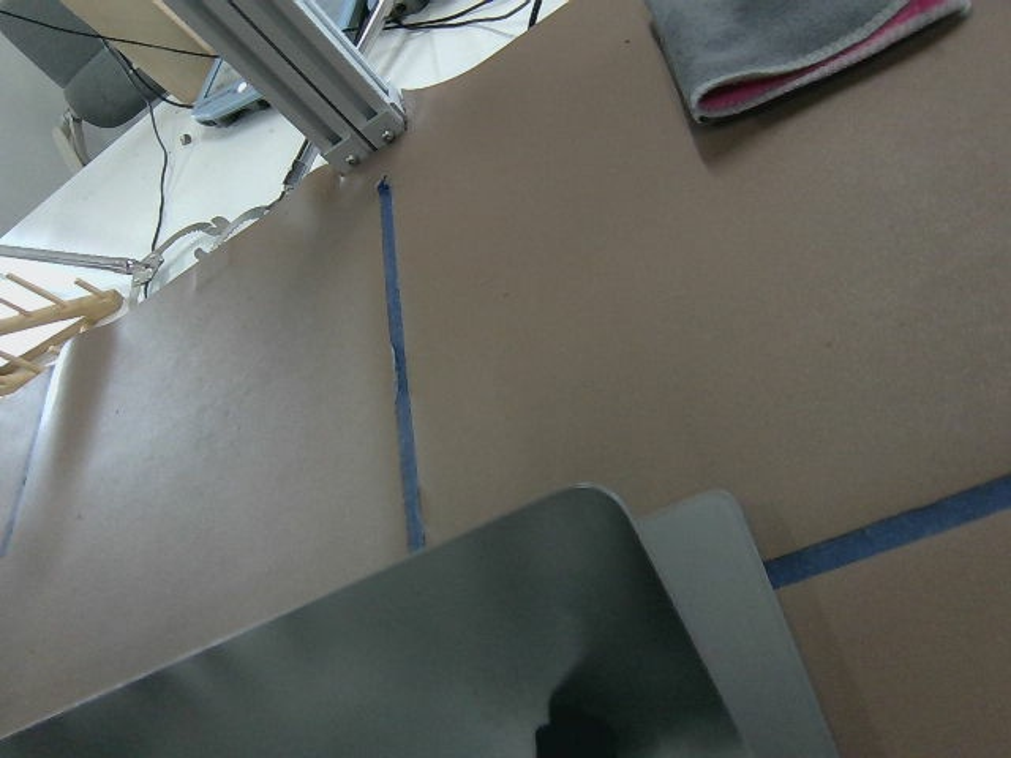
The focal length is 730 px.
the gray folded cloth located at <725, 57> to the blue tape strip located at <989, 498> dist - 23.0 centimetres
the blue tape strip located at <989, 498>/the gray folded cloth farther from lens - The gray folded cloth
